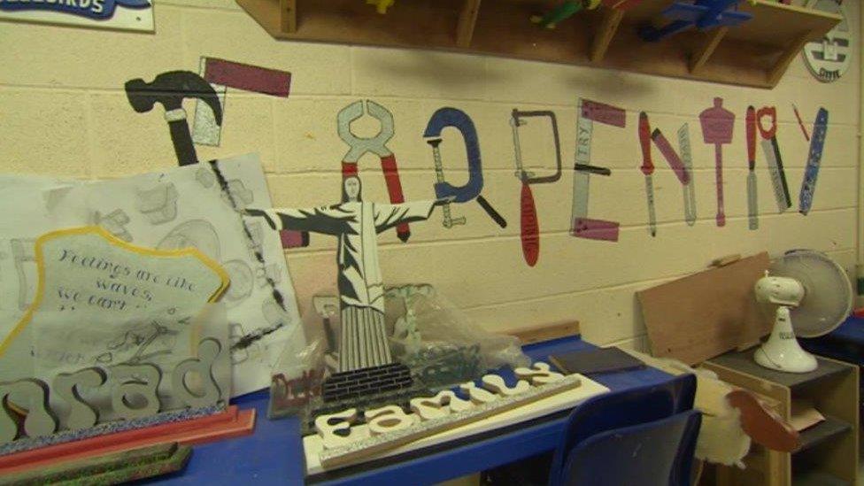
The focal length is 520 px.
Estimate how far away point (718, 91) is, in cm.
159.8
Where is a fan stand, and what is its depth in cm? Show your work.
Position in the image: (784, 348)
Edges: (777, 307), (793, 372)
Span in the image = √((793 − 777)² + (372 − 307)²) = 67 px
Physical span ≈ 18.6 cm
Depth = focal length × physical span / span in the image = 520 × 18.6 / 67 = 144.4 cm
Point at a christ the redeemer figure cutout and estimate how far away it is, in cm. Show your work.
Position in the image: (356, 263)
Edges: (345, 178), (370, 366)
Span in the image = √((370 − 345)² + (366 − 178)²) = 190 px
Physical span ≈ 35.8 cm
Depth = focal length × physical span / span in the image = 520 × 35.8 / 190 = 98.0 cm
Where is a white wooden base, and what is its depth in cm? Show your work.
Position in the image: (462, 430)
Edges: (308, 462), (608, 390)
Span in the image = √((608 − 308)² + (462 − 390)²) = 309 px
Physical span ≈ 51.2 cm
Depth = focal length × physical span / span in the image = 520 × 51.2 / 309 = 86.2 cm
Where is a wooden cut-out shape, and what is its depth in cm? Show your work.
Position in the image: (202, 372)
Edges: (189, 405), (210, 338)
Span in the image = √((210 − 189)² + (405 − 338)²) = 70 px
Physical span ≈ 12.6 cm
Depth = focal length × physical span / span in the image = 520 × 12.6 / 70 = 93.6 cm
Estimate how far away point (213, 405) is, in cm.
93.3
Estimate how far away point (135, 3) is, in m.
1.009
